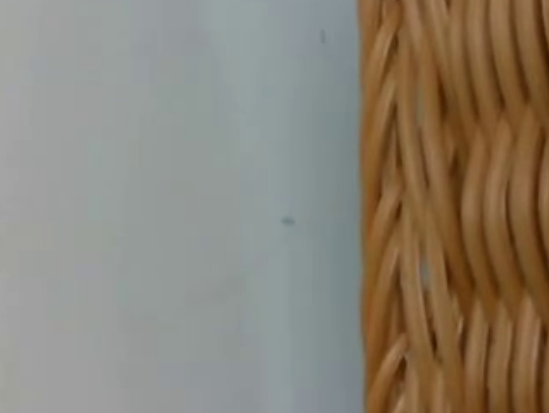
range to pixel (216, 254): 0.35 m
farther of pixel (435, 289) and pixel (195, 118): pixel (195, 118)
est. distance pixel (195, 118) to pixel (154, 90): 0.02 m
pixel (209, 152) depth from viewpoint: 0.36 m
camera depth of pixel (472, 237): 0.14 m
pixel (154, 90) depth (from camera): 0.35 m
